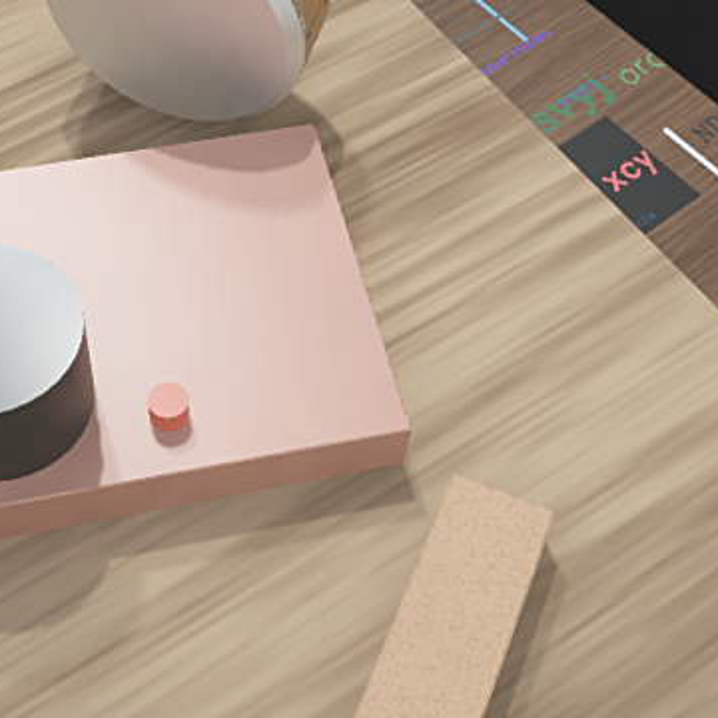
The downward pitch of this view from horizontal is 58 degrees.
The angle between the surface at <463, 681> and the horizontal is 0 degrees.
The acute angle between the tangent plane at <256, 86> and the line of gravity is 0 degrees.
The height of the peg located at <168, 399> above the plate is 8 millimetres.
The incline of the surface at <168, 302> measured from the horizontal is 0 degrees.
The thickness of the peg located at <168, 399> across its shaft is 11 millimetres.
